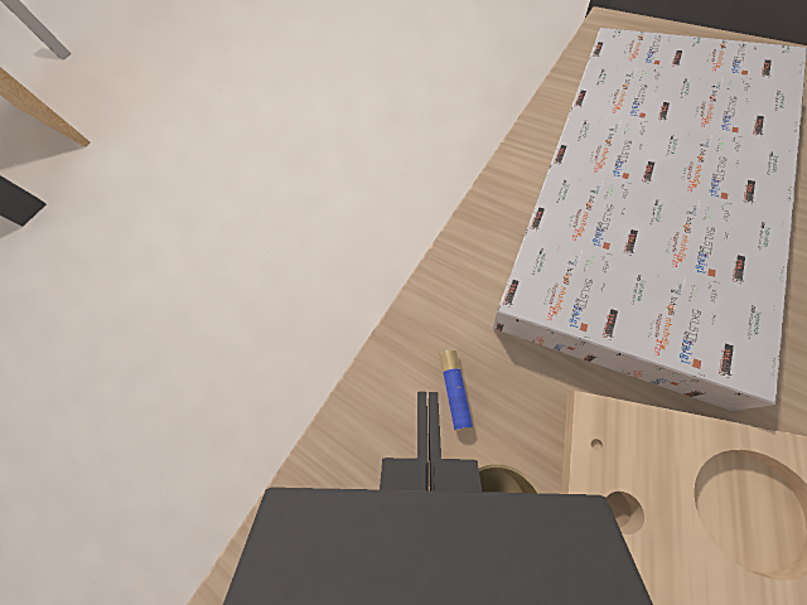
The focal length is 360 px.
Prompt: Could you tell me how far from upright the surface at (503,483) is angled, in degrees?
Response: 89°

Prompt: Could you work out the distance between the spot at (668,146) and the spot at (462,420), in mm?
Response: 207 millimetres

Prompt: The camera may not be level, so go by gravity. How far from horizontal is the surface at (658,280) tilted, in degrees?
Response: 0°

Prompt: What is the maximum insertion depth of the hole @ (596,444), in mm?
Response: 3 millimetres

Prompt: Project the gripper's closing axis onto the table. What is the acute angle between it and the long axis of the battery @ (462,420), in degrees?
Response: 80°

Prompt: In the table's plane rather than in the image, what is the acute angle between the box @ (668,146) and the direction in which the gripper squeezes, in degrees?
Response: 67°

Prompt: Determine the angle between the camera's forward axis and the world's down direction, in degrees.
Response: 24°

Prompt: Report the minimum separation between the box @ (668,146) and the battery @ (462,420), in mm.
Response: 27 millimetres

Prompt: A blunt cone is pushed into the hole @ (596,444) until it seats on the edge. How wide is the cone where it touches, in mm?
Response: 5 millimetres

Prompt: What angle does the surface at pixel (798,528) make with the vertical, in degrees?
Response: 89°

